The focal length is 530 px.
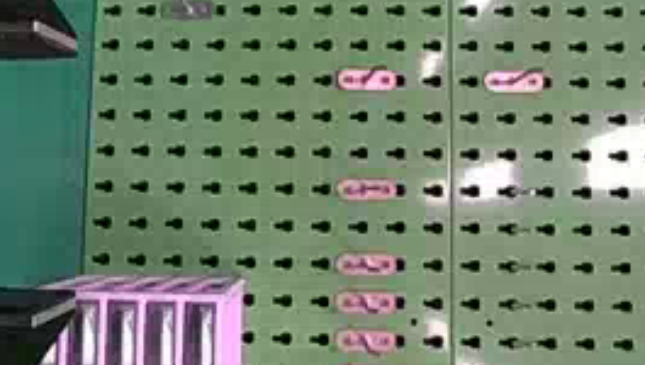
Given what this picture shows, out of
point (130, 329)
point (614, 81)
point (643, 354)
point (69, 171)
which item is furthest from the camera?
point (614, 81)

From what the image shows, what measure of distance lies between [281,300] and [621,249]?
1.499 ft

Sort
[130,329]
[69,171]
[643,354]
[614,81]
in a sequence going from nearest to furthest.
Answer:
[130,329] → [69,171] → [643,354] → [614,81]

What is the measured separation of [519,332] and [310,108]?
1.327 feet

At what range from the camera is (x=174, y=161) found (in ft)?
2.32

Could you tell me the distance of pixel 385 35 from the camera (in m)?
0.72

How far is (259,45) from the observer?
75.4cm

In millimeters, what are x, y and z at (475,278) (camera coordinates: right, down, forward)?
(201, 126, 704)

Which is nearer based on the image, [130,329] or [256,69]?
[130,329]

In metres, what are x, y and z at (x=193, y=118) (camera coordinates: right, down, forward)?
(-0.178, -0.089, 0.711)

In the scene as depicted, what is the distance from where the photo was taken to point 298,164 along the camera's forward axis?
2.327ft

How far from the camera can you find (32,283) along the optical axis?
1.891ft

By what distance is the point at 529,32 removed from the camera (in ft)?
2.38

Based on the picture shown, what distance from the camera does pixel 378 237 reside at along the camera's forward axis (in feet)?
2.31

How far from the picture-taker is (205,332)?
21.35 inches

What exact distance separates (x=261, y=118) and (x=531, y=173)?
370mm

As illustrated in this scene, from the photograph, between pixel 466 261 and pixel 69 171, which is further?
pixel 466 261

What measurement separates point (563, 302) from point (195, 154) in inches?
20.70

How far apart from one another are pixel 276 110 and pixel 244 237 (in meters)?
0.18

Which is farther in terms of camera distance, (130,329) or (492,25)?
(492,25)

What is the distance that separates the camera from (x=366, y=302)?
702mm

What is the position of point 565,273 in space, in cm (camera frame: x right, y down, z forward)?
(31.9, 12.0, 70.7)

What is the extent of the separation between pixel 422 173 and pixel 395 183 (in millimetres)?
38
